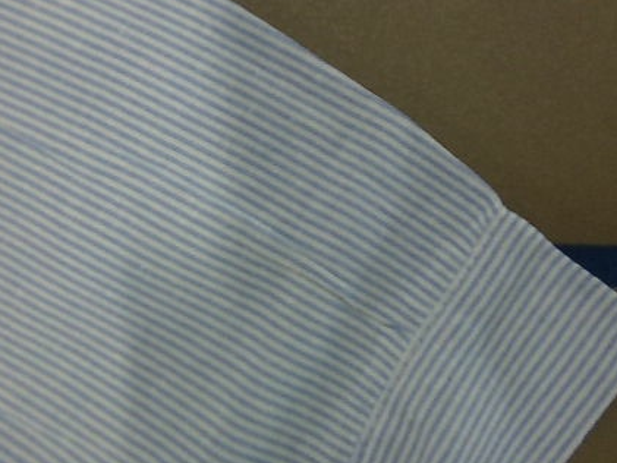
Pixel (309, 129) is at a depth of 159 mm.
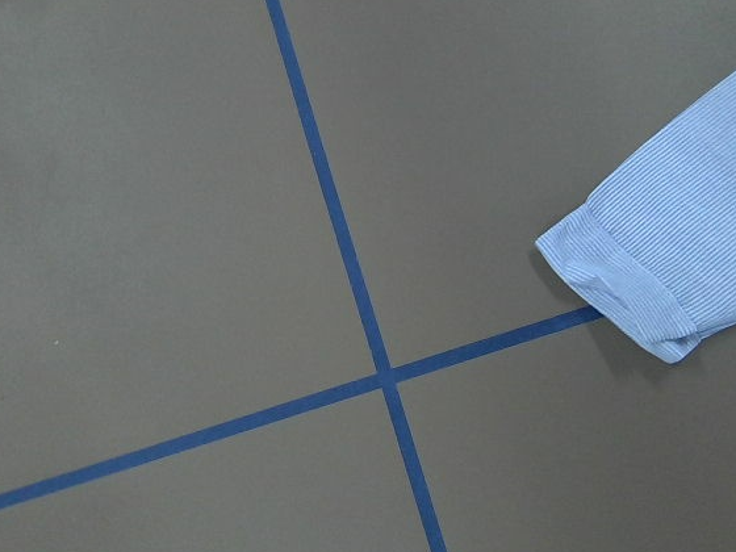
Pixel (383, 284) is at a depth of 416 mm.
